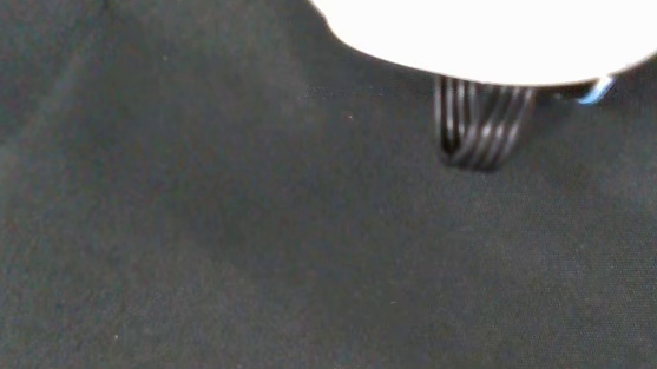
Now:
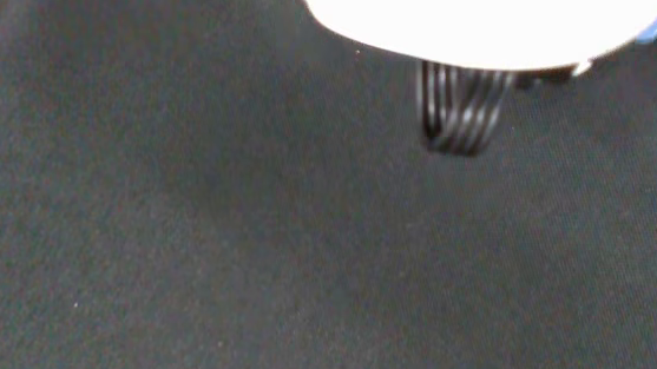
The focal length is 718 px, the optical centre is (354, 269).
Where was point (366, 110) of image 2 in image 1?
[358, 164]
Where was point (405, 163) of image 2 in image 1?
[393, 207]
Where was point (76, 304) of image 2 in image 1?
[116, 336]
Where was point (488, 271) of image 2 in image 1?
[467, 297]
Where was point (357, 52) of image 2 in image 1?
[350, 117]
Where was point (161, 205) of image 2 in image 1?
[187, 250]
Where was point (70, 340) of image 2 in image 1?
[112, 367]
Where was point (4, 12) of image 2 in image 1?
[52, 91]
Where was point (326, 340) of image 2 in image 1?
[330, 360]
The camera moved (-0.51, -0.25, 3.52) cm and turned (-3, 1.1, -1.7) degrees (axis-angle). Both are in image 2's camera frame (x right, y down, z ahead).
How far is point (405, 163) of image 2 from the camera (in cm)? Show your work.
In image 1: (393, 207)
Lens distortion: small
With the camera's turn undone = (393, 207) rotated by (3, -1.1, 1.7) degrees = (382, 170)
Parallax in x = 382 - 405 = -23 px
Pixels from centre = 382 - 354 = 28 px
Depth = (focal length * move right - pixels from centre * move ahead) / parallax = (718 * (-0.51) - 28 * 3.52) / (-23) = (-366.18 - 98.56) / (-23) = -464.74 / (-23) = 20.2 cm
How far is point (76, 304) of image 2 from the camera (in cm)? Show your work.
In image 1: (116, 336)
Lens distortion: small
With the camera's turn undone = (116, 336) rotated by (3, -1.1, 1.7) degrees = (100, 291)
Parallax in x = 100 - 76 = 24 px
Pixels from centre = 100 - 354 = -254 px
Depth = (focal length * move right - pixels from centre * move ahead) / parallax = (718 * (-0.51) - (-254) * 3.52) / 24 = (-366.18 - (-894.08)) / 24 = 527.9 / 24 = 22.0 cm
